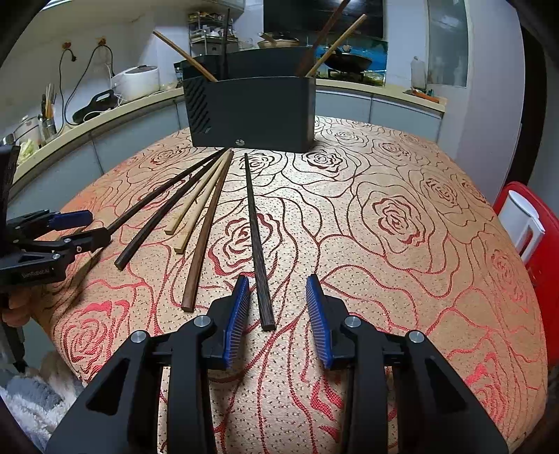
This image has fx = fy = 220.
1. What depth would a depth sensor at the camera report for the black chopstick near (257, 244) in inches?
6.1
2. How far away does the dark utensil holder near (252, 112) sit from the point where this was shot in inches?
10.9
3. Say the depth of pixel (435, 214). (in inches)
7.4
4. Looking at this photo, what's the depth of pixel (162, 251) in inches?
6.1
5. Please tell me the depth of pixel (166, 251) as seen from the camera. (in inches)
6.1
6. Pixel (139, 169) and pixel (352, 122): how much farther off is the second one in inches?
7.3
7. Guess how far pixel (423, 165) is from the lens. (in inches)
11.4
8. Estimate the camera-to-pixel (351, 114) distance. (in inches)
36.9
